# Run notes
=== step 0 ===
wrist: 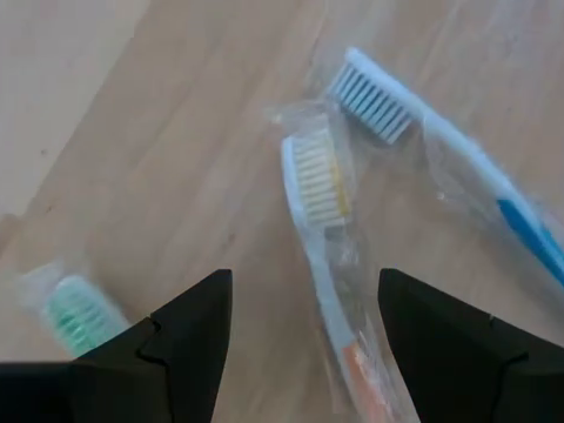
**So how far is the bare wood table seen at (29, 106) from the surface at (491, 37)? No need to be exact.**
About 155 mm

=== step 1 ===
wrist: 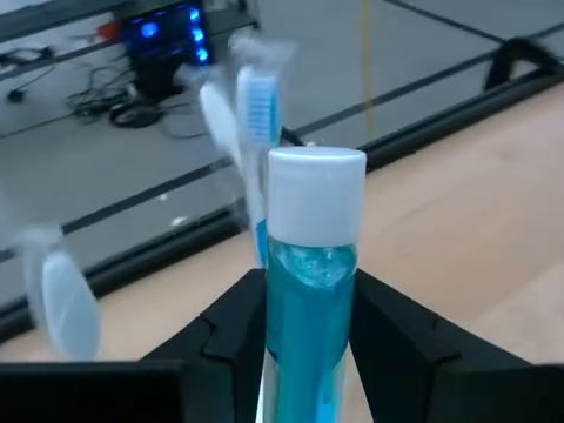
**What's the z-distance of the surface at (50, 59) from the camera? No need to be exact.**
About 2201 mm

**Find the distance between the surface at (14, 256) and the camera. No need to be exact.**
About 1490 mm

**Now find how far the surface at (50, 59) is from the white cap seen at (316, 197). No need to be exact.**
About 2685 mm

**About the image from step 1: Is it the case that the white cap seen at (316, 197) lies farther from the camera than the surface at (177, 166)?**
No

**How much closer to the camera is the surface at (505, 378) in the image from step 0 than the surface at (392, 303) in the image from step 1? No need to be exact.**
24 mm

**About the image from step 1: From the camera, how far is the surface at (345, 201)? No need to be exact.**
About 82 mm

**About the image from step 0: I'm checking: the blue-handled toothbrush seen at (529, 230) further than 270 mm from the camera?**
No

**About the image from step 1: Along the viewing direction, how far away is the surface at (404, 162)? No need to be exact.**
About 374 mm

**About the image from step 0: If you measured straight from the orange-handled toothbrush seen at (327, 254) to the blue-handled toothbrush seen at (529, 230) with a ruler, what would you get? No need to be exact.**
About 62 mm

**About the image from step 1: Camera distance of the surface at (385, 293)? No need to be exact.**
About 88 mm

